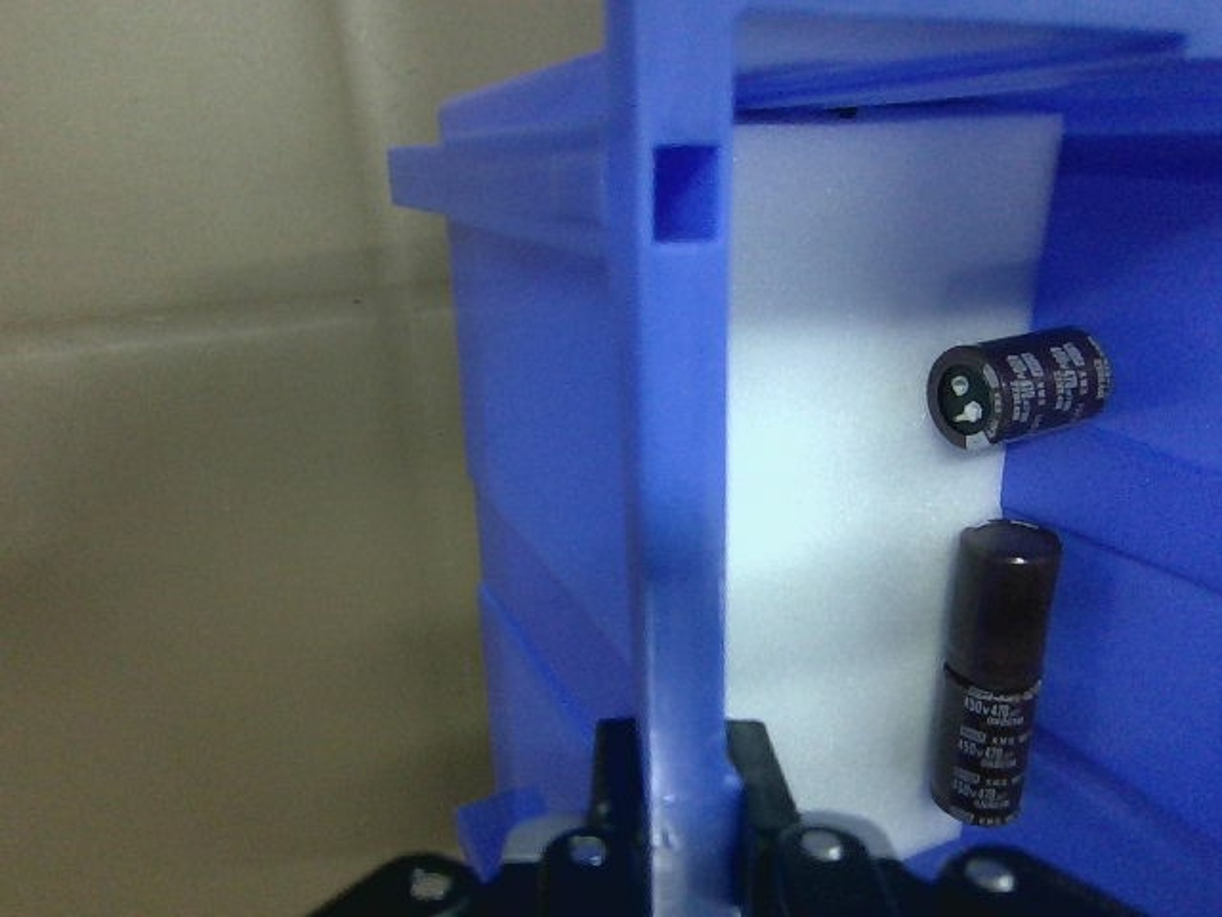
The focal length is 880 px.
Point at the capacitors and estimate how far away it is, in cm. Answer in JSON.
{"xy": [999, 667], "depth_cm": 25.2}
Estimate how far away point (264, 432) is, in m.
0.29
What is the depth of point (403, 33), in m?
0.28
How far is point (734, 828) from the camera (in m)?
0.12
